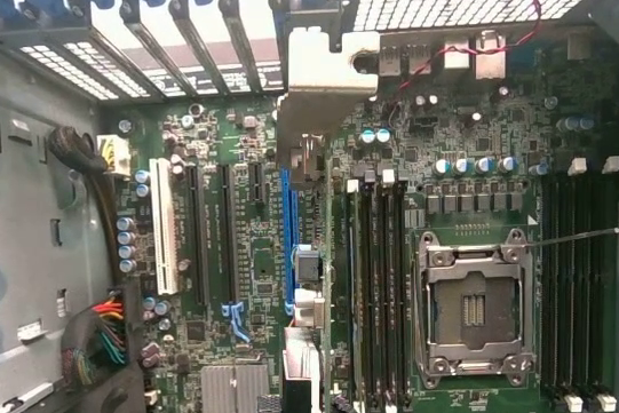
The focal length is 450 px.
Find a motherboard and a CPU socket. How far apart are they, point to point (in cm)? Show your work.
Motherboard: pixel (470, 334), depth ≈ 29.1 cm
CPU socket: pixel (475, 288), depth ≈ 28.9 cm
Gap across the image ≈ 3.0 cm
Depth gap = 29.1 − 28.9 = 0.2 cm
Total distance = √(gap across the image² + depth gap²) = √(3.0² + 0.2²) = 3.0 cm
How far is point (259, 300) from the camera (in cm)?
29.8
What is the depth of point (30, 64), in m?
0.215
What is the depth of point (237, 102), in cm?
28.9
